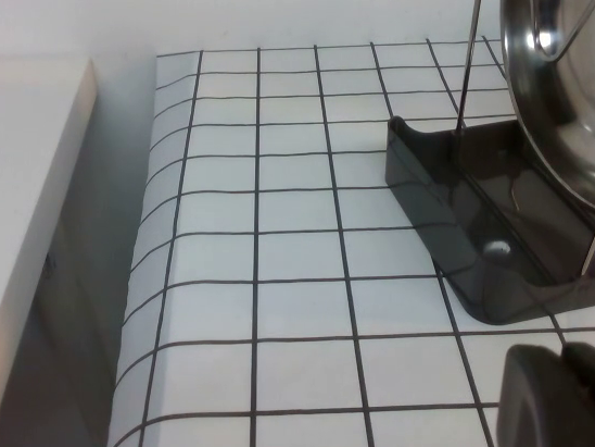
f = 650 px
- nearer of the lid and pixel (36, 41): the lid
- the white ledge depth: 0.480 metres
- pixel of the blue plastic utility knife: not visible
